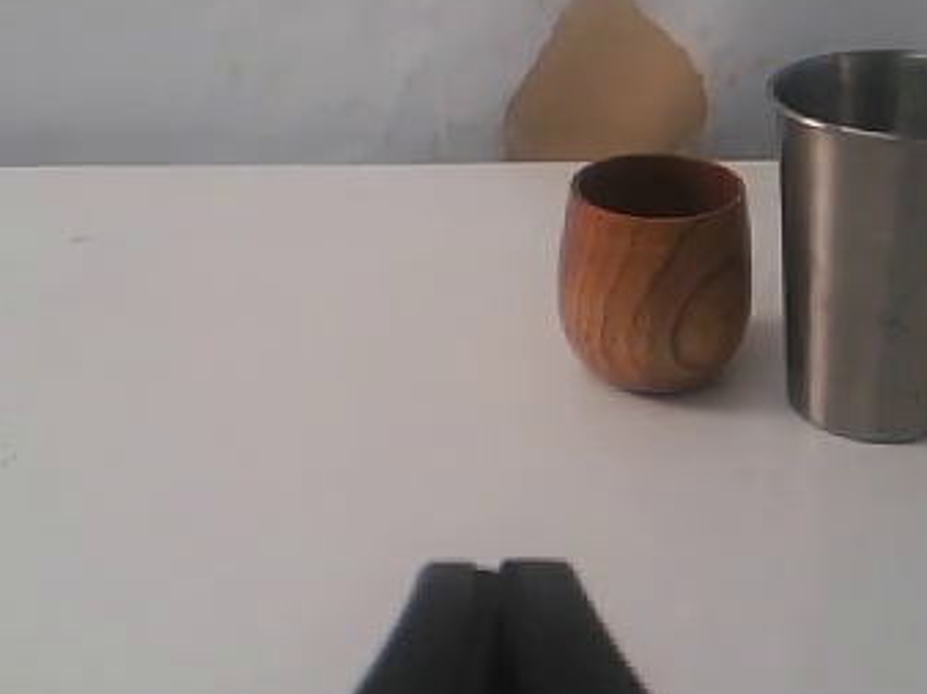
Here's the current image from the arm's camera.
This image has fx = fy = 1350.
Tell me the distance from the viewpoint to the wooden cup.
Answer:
~0.474 metres
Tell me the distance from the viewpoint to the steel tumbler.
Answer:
~0.433 metres
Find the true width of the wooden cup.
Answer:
~0.069 metres
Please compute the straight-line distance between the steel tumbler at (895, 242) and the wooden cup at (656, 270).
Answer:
~0.082 metres
